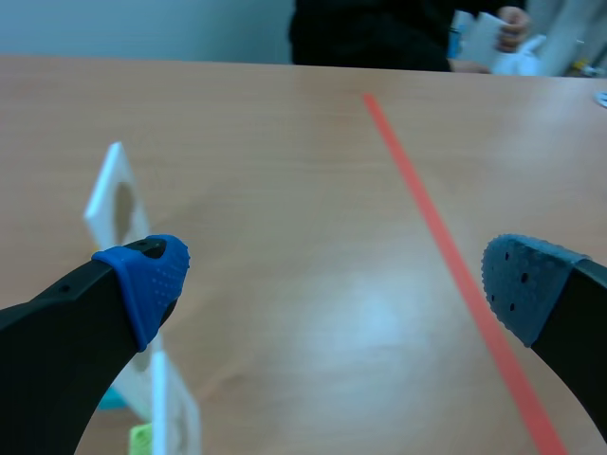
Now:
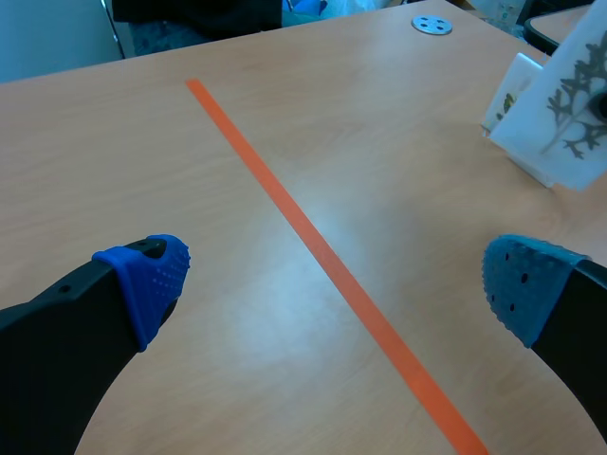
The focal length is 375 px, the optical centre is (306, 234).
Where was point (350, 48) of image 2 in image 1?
[519, 103]
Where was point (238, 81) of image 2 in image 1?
[407, 106]
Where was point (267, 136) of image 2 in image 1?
[425, 157]
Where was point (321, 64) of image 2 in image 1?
[488, 111]
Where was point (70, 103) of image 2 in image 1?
[265, 88]
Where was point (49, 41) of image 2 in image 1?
[243, 46]
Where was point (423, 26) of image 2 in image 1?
[603, 100]
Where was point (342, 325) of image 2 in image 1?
[465, 339]
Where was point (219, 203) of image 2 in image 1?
[371, 198]
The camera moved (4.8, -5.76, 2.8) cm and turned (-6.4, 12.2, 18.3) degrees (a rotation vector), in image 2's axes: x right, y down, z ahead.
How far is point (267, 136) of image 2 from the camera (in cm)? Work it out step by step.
Same point in image 1: (425, 157)
Lens distortion: small
Without the rotation = (425, 157) rotated by (6.4, -12.2, -18.3) degrees = (309, 95)
Disparity in x = 309 - 267 = 42 px
Pixels from centre = 309 - 306 = 3 px
Depth = (focal length * move right - pixels from centre * move ahead) / disparity = (375 * 4.8 - 3 * 2.8) / 42 = (1800 - 8.4) / 42 = 1791.6 / 42 = 42.7 cm
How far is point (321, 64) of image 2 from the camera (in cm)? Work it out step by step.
Same point in image 1: (488, 111)
Lens distortion: small
Without the rotation = (488, 111) rotated by (6.4, -12.2, -18.3) degrees = (353, 34)
Disparity in x = 353 - 321 = 32 px
Pixels from centre = 353 - 306 = 47 px
Depth = (focal length * move right - pixels from centre * move ahead) / disparity = (375 * 4.8 - 47 * 2.8) / 32 = (1800 - 131.6) / 32 = 1668.4 / 32 = 52.1 cm
